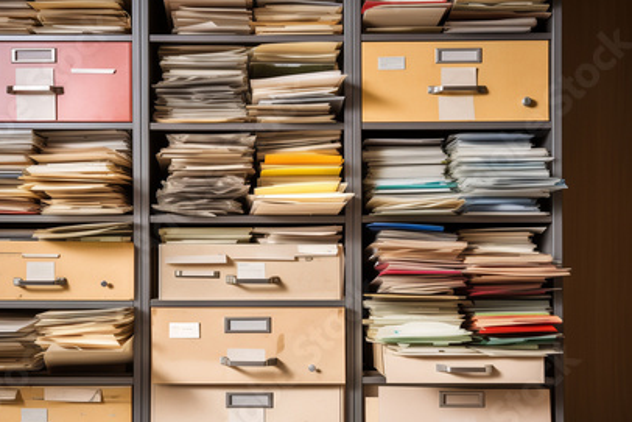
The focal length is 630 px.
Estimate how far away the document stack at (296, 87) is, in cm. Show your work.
Edge pixels: (249, 77), (345, 77)
Physical span ≈ 29.3 cm
Apparent span = 345 − 249 = 96 px
Depth = focal length × physical span ÷ apparent span = 630 × 29.3 ÷ 96 = 192.3 cm
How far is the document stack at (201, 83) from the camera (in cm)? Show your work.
Edge pixels: (153, 85), (249, 85)
Physical span ≈ 29.8 cm
Apparent span = 249 − 153 = 96 px
Depth = focal length × physical span ÷ apparent span = 630 × 29.8 ÷ 96 = 195.6 cm
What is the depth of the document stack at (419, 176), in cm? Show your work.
Edge pixels: (364, 182), (455, 182)
Physical span ≈ 28.6 cm
Apparent span = 455 − 364 = 91 px
Depth = focal length × physical span ÷ apparent span = 630 × 28.6 ÷ 91 = 198.0 cm
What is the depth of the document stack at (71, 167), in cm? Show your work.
Edge pixels: (24, 174), (131, 173)
Physical span ≈ 32.4 cm
Apparent span = √((131 − 24)² + (174 − 173)²) = 107 px
Depth = focal length × physical span ÷ apparent span = 630 × 32.4 ÷ 107 = 190.8 cm
